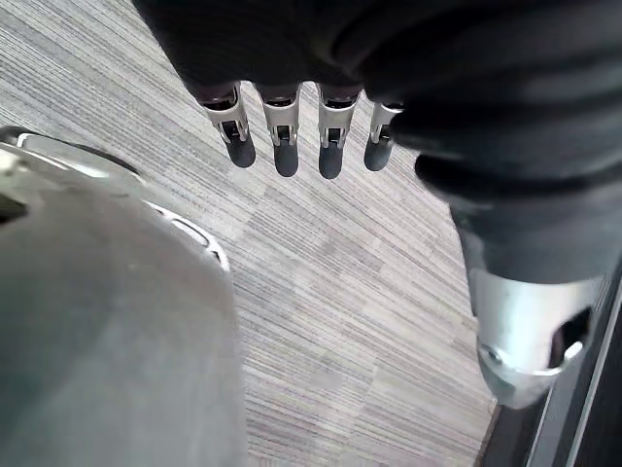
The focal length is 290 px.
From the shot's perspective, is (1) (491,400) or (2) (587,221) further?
(1) (491,400)

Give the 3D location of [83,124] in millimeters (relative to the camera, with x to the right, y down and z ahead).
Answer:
(-394, -197, 490)

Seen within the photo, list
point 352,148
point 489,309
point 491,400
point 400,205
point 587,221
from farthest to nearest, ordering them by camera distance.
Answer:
1. point 491,400
2. point 400,205
3. point 352,148
4. point 489,309
5. point 587,221

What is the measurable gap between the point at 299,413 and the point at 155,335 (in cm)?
59.2

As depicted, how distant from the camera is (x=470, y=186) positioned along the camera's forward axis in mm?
65

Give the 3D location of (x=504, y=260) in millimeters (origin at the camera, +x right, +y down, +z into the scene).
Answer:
(46, 4, 73)

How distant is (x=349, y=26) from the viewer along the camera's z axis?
0.060 meters

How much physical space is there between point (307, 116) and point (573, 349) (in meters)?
0.649

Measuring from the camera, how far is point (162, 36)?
76mm

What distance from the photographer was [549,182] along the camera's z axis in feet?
0.189

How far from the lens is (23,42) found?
0.454m

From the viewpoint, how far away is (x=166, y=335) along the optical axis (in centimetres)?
15.4

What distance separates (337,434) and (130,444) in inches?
27.20

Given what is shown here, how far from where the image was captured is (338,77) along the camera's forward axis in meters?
0.090

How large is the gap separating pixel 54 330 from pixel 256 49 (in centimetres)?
11.6

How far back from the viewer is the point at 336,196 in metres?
0.677

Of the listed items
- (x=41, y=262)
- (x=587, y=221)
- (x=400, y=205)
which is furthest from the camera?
(x=400, y=205)

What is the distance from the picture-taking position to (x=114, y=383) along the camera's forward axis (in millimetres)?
110

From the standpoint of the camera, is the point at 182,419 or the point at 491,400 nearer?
the point at 182,419

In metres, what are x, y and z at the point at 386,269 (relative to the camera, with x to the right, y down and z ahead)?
(0.166, 0.066, 0.733)

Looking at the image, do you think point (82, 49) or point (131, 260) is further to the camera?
point (82, 49)

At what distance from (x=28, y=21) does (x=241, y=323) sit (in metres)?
0.615

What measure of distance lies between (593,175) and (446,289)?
0.826m
